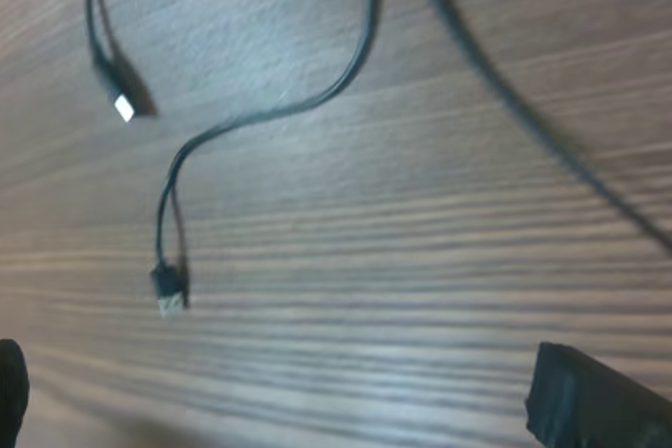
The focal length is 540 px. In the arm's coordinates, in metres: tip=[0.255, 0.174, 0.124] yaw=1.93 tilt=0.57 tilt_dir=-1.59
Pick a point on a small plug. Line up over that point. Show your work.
Small plug: at (168, 282)
Going straight down, the gripper lands at: (467, 196)
Gap right in the image ≈ -0.157 m
Gap up in the image ≈ -0.071 m
Image right, in the arm's axes = (cos(yaw), sin(yaw)) = (cos(1.93), sin(1.93)) = (-0.352, 0.936)
Image up, in the arm's axes = (-sin(yaw), cos(yaw)) = (-0.936, -0.352)
Move = gap right · image right + gap up · image up = -0.157 · (-0.352, 0.936) + (-0.071) · (-0.936, -0.352) = (0.122, -0.122) m
Target = tip + move = (0.255, 0.174) + (0.122, -0.122) = (0.377, 0.052) m
Distance to move = √(0.122² + (-0.122)²) = 0.173 m
Lined up before moving (within 0.02 m)? 0.173 ≥ 0.02, so no
